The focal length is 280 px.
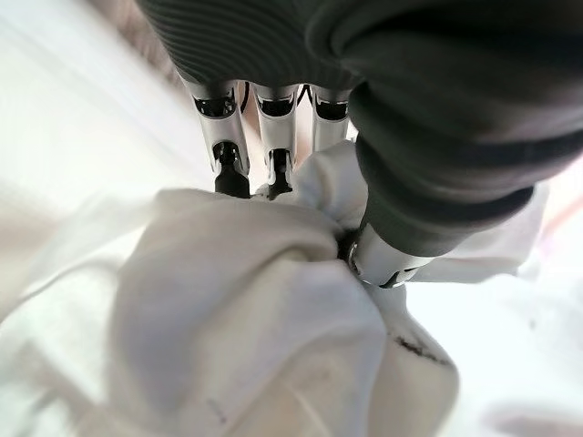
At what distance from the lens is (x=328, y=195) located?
110 mm

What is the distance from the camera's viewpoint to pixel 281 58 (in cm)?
7.3

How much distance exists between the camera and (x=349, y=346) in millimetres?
87

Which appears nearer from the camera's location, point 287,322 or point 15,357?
point 287,322

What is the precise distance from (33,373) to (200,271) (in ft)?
0.49

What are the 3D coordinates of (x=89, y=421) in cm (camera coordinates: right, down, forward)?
(-10.8, 9.7, 14.7)

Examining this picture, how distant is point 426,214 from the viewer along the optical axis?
0.216 feet

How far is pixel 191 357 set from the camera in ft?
0.31

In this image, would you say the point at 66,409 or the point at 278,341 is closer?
the point at 278,341

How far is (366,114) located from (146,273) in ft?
0.28

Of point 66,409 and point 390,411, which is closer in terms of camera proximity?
point 390,411

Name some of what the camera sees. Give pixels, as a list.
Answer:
- white cloth [254,319]

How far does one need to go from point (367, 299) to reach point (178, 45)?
9.4cm

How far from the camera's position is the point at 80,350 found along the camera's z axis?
0.16 m

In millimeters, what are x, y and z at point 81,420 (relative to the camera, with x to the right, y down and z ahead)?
(-113, 97, 149)

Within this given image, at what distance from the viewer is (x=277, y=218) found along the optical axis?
3.96 inches

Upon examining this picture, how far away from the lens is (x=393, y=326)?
0.305 feet
